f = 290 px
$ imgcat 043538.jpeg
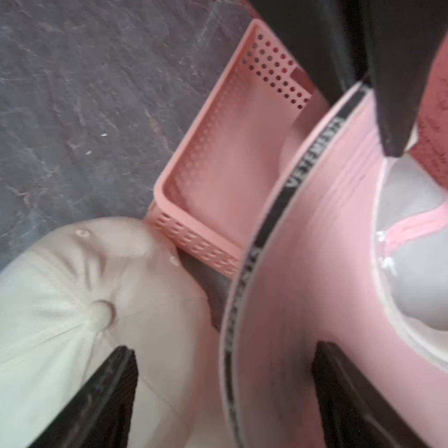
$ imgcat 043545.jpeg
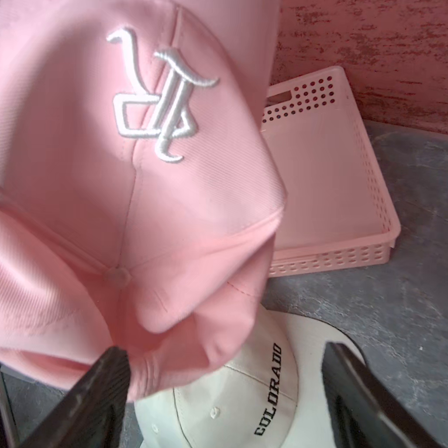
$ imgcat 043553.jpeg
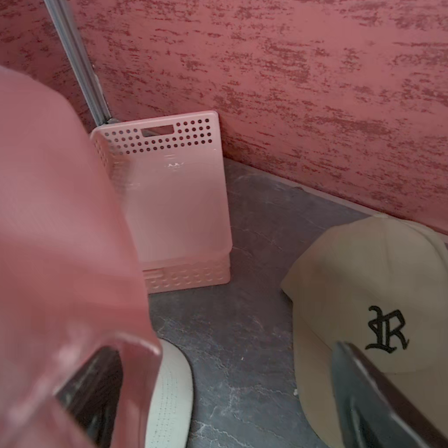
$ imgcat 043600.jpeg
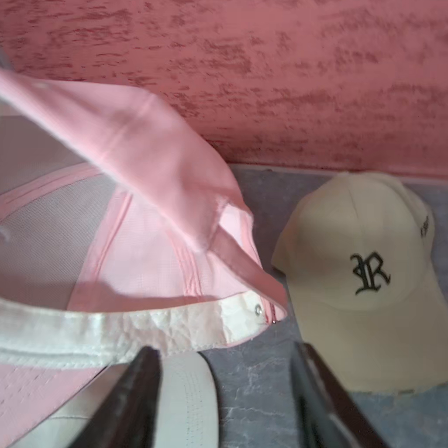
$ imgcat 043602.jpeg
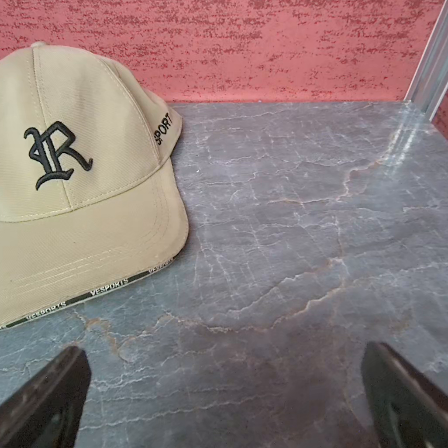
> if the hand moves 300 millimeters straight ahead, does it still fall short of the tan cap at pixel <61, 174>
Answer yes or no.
No.
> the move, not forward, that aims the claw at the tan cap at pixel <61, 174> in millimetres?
121 to the left, 3 up
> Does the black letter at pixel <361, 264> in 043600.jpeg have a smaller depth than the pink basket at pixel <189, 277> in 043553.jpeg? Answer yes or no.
Yes.
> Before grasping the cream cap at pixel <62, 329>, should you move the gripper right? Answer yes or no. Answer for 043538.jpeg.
No.
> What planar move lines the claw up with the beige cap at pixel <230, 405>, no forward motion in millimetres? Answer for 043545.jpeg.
6 to the right, 188 down
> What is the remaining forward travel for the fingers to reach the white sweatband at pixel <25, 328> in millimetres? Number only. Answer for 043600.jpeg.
54
